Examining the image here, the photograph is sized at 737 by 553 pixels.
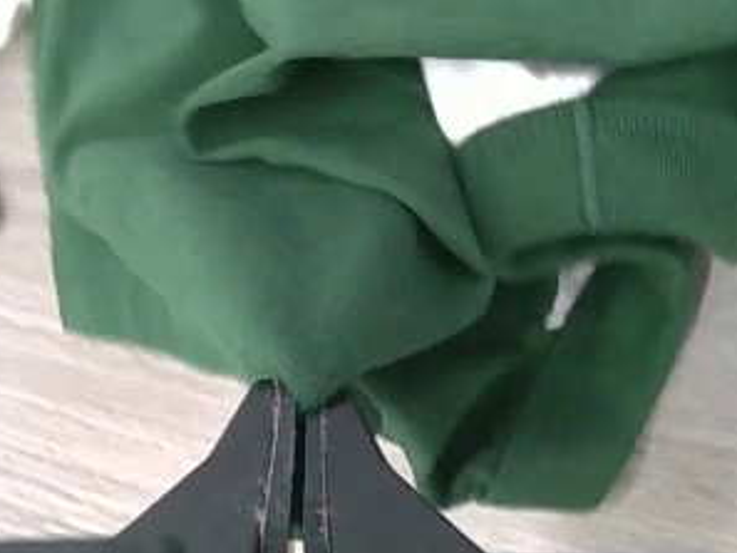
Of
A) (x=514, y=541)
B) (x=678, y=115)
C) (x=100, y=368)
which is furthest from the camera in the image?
(x=100, y=368)

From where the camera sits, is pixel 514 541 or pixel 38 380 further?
pixel 38 380

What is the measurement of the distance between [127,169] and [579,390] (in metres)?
0.109

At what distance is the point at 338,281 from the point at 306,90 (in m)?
0.064

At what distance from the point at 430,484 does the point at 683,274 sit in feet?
0.229

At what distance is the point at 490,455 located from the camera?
21.5cm

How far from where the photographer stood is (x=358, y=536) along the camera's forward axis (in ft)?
0.286

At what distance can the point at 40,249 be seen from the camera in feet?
1.039

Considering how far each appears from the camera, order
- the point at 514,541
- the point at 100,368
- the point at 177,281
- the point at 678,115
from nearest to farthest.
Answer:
1. the point at 177,281
2. the point at 678,115
3. the point at 514,541
4. the point at 100,368

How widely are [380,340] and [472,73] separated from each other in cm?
7.6

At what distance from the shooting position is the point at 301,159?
19.4 centimetres

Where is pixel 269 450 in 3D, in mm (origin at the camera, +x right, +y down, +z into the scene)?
(-12, 20, 112)

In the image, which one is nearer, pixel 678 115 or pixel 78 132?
pixel 678 115

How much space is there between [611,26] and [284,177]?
0.073 m

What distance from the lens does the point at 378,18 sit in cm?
20.6

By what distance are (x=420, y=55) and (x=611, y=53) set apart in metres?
0.039

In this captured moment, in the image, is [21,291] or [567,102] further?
[21,291]

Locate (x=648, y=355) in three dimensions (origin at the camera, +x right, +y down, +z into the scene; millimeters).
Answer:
(60, 17, 211)

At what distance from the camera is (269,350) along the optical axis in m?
0.148

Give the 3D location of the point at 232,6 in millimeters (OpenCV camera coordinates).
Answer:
(-33, -64, 230)

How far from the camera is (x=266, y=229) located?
177 mm

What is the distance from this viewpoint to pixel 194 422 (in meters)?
0.276

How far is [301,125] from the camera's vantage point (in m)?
0.205
